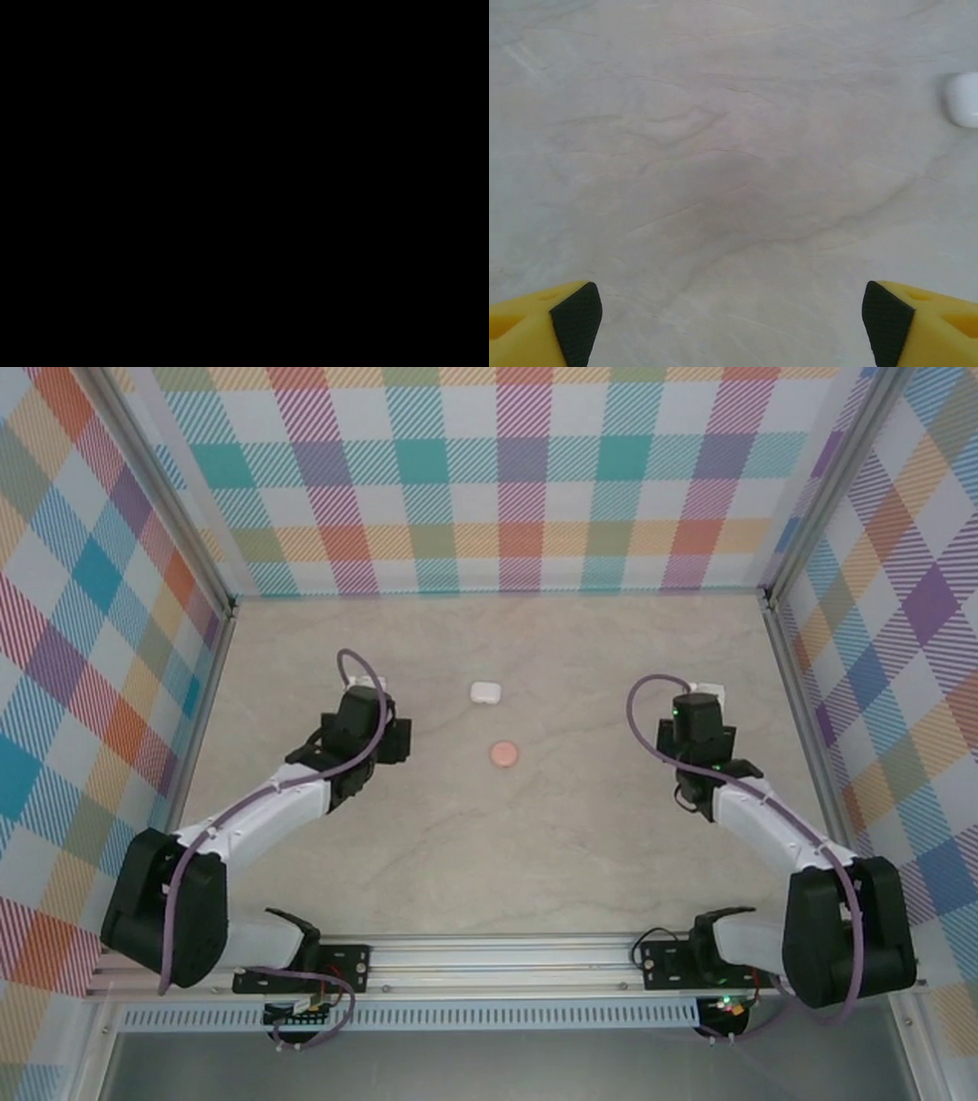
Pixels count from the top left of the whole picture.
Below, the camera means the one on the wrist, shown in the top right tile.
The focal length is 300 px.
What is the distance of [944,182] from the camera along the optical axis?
211mm

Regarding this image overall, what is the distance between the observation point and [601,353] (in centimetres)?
20.0

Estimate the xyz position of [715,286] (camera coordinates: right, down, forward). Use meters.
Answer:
(-0.009, 0.070, 0.207)

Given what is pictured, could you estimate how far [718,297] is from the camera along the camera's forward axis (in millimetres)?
204

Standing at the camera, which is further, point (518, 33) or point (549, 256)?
point (518, 33)

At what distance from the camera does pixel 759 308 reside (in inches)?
7.77

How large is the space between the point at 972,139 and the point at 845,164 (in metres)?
0.094

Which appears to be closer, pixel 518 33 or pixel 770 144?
pixel 770 144

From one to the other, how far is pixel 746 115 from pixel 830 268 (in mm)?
139

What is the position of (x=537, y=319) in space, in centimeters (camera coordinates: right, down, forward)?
(-4.4, 3.1, 6.8)

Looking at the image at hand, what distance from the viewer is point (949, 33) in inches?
10.21

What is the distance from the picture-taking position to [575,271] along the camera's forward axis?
0.225 metres

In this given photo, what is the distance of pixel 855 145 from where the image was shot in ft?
0.762

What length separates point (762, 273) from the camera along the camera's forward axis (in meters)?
0.206

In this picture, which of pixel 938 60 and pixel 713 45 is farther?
pixel 713 45

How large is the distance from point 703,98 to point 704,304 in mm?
173

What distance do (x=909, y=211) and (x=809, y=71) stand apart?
0.143 m

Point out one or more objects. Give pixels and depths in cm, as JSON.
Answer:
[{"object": "pale veined table", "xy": [719, 169], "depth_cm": 24.1}, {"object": "charging case", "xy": [964, 98], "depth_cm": 21.4}]
